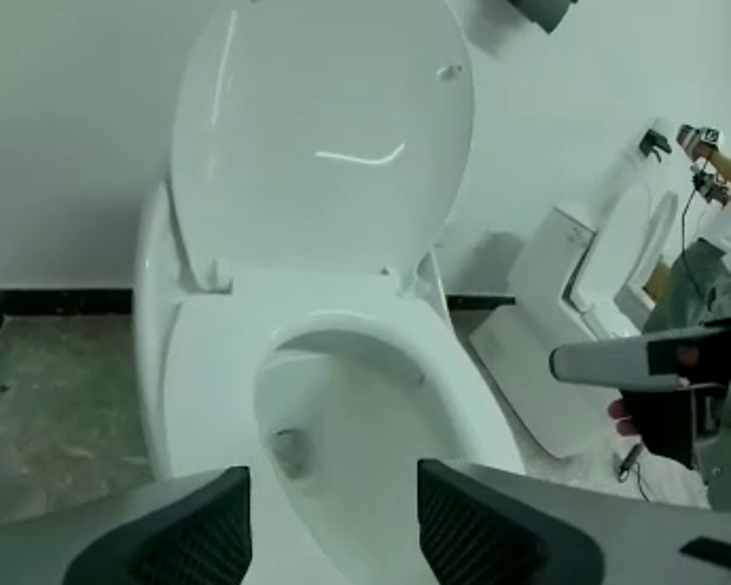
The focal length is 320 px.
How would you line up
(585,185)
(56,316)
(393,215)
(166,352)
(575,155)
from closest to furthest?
(166,352), (393,215), (56,316), (575,155), (585,185)

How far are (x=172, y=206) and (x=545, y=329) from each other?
0.999 metres

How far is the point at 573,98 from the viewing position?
842 mm

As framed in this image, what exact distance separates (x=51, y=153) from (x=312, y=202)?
1.768 feet

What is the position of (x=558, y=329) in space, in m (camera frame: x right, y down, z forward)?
(0.571, 0.103, 0.885)

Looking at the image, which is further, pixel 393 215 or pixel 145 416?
pixel 393 215

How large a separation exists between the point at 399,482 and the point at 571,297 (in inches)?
31.34

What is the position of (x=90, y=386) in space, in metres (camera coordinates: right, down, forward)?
(-0.598, 0.201, 0.535)

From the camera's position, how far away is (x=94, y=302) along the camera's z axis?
25.26 inches

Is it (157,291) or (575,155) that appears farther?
(575,155)

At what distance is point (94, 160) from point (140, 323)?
0.472 meters

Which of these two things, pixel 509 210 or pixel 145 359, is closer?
pixel 145 359

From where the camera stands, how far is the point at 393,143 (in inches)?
14.88

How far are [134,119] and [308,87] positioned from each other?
404mm

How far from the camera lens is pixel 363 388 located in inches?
18.05

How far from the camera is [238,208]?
32.0 cm

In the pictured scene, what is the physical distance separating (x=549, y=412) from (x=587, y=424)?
0.124 m

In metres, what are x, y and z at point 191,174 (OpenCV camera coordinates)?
(-0.164, -0.116, 0.274)

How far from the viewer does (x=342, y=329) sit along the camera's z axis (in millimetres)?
384

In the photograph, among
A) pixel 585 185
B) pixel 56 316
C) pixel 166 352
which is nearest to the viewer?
pixel 166 352

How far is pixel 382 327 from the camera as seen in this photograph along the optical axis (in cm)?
39.9

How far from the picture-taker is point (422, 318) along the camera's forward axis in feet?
1.431

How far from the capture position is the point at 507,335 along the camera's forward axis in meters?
1.086
